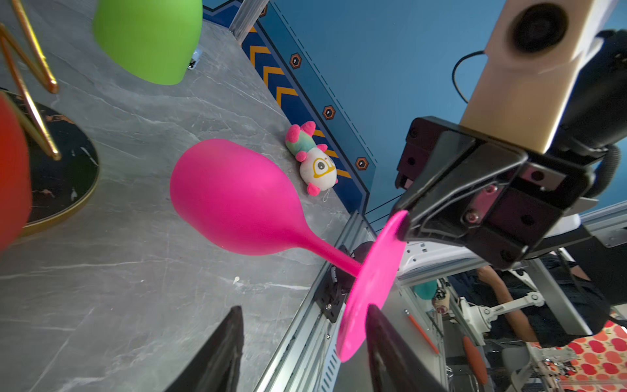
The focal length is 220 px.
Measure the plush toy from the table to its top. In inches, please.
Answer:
The plush toy rises 3.0 in from the table.
